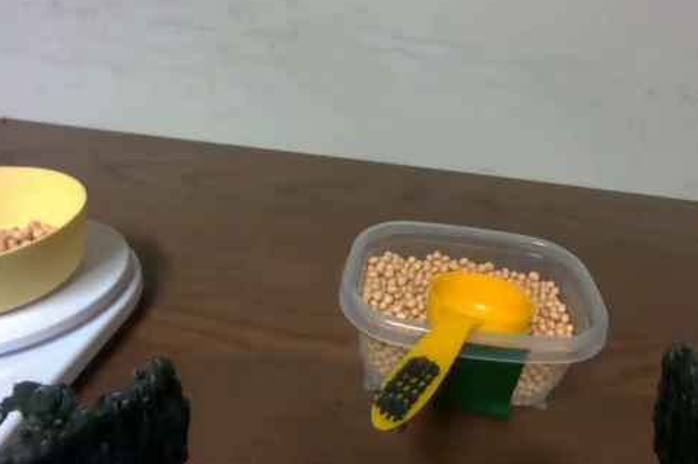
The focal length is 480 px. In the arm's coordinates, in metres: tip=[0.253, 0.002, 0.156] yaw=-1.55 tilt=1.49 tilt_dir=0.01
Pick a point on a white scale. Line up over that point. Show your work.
White scale: at (32, 343)
Where the gripper would land: below the image
Offset right in the image ≈ -0.209 m
Offset up in the image ≈ 0.141 m
Image right, in the arm's axes = (cos(yaw), sin(yaw)) = (cos(-1.55), sin(-1.55)) = (0.021, -1.000)
Image up, in the arm's axes = (-sin(yaw), cos(yaw)) = (1.000, 0.021)
Move = offset right * image right + offset up * image up = -0.209 * (0.021, -1.000) + 0.141 * (1.000, 0.021) = (0.137, 0.212) m
Goal = tip + move = (0.253, 0.002) + (0.137, 0.212) = (0.390, 0.214) m
Distance to move = sqrt(0.137^2 + 0.212^2) = 0.252 m
Lined up already (within 0.02 m)? 0.252 >= 0.02, so no
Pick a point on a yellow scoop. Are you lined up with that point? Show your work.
Yellow scoop: at (478, 301)
Where the gripper would land: below the image
Offset right in the image ≈ 0.054 m
Offset up in the image ≈ 0.187 m
Image right, in the arm's axes = (cos(yaw), sin(yaw)) = (cos(-1.55), sin(-1.55)) = (0.021, -1.000)
Image up, in the arm's axes = (-sin(yaw), cos(yaw)) = (1.000, 0.021)
Move = offset right * image right + offset up * image up = 0.054 * (0.021, -1.000) + 0.187 * (1.000, 0.021) = (0.188, -0.050) m
Goal = tip + move = (0.253, 0.002) + (0.188, -0.050) = (0.441, -0.048) m
Distance to move = sqrt(0.188^2 + (-0.050)^2) = 0.195 m
Lined up (within 0.02 m)? 0.195 >= 0.02, so no
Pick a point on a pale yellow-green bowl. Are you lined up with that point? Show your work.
Pale yellow-green bowl: at (3, 196)
Where the gripper would land: below the image
Offset right in the image ≈ -0.275 m
Offset up in the image ≈ 0.229 m
Image right, in the arm's axes = (cos(yaw), sin(yaw)) = (cos(-1.55), sin(-1.55)) = (0.021, -1.000)
Image up, in the arm's axes = (-sin(yaw), cos(yaw)) = (1.000, 0.021)
Move = offset right * image right + offset up * image up = -0.275 * (0.021, -1.000) + 0.229 * (1.000, 0.021) = (0.223, 0.280) m
Goal = tip + move = (0.253, 0.002) + (0.223, 0.280) = (0.476, 0.282) m
Distance to move = sqrt(0.223^2 + 0.280^2) = 0.358 m
Lined up (within 0.02 m)? 0.358 >= 0.02, so no
